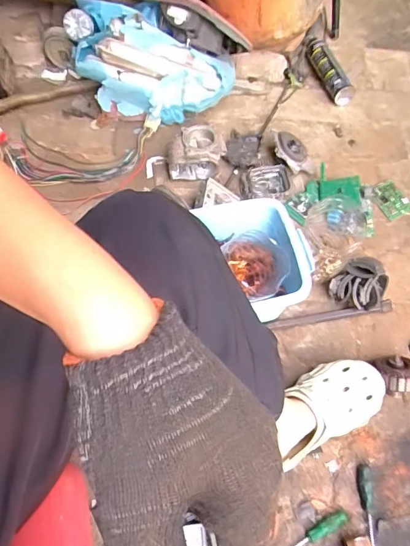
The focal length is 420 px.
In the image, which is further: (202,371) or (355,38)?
(355,38)

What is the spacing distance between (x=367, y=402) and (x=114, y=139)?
30.40 inches

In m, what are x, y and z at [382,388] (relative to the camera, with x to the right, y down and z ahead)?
(0.283, 0.185, 0.664)

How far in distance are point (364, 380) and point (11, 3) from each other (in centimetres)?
129.1

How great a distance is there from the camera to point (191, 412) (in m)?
0.154

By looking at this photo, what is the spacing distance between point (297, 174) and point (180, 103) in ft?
0.991

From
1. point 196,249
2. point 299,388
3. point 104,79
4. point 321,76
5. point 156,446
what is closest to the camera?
point 156,446

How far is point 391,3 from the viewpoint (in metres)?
1.100

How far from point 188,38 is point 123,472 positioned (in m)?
0.957

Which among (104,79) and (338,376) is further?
(104,79)

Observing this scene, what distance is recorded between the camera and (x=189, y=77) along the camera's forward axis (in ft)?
2.936

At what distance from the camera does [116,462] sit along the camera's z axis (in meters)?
0.149

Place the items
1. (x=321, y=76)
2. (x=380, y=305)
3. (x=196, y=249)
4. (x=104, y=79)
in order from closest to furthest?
(x=196, y=249) < (x=380, y=305) < (x=104, y=79) < (x=321, y=76)

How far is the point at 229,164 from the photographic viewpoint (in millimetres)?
919

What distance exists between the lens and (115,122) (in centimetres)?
99.4

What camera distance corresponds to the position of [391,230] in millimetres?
853

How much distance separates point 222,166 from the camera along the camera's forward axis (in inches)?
36.05

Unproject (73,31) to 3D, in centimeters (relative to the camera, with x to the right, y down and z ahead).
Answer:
(-29.7, -54.7, 94.1)

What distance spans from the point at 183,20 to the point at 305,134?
0.364 meters

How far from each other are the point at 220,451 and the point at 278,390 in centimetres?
43.2

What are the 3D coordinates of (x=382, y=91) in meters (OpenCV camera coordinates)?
(0.430, -0.440, 1.009)

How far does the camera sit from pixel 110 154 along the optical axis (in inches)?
36.99

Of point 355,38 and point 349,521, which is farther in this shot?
point 355,38
